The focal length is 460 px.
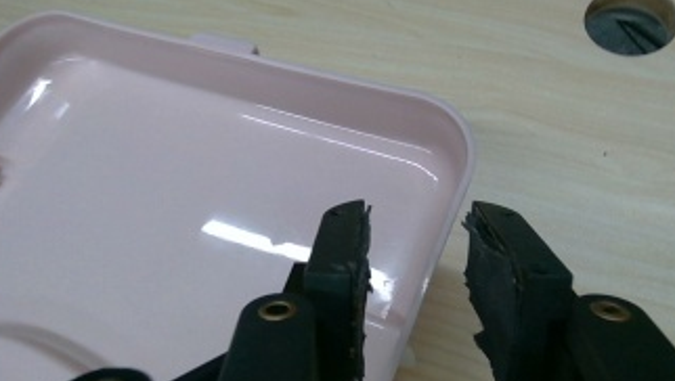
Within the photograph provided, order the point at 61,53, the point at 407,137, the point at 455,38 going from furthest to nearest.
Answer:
the point at 455,38, the point at 61,53, the point at 407,137

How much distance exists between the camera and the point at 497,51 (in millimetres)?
265

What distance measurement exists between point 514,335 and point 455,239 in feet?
0.53

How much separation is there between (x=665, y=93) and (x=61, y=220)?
0.961 feet

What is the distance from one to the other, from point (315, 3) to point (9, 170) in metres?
0.20

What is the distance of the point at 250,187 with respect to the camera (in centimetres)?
17.8

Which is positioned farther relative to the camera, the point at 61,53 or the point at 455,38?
the point at 455,38

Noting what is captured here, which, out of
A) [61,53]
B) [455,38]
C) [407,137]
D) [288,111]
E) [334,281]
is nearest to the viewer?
[334,281]

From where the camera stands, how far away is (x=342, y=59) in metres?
0.29

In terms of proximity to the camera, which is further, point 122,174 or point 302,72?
point 122,174

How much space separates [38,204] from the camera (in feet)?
0.65

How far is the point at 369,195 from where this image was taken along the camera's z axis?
6.50 inches

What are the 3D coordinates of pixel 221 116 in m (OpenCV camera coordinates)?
(-0.048, -0.031, 0.196)

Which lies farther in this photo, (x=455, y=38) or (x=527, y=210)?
(x=455, y=38)

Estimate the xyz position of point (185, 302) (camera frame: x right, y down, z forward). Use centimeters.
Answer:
(-5.4, 4.0, 16.6)

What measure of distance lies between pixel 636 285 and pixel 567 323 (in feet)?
0.55

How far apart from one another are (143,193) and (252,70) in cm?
6.6

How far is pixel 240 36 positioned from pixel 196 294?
0.21 m

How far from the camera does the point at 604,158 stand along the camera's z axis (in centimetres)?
22.4

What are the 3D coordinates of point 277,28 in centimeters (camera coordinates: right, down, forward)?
(-3.9, -11.0, 31.8)

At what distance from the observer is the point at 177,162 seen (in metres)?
0.19

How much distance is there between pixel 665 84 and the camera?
22.9cm

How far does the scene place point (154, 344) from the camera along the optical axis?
0.532 feet
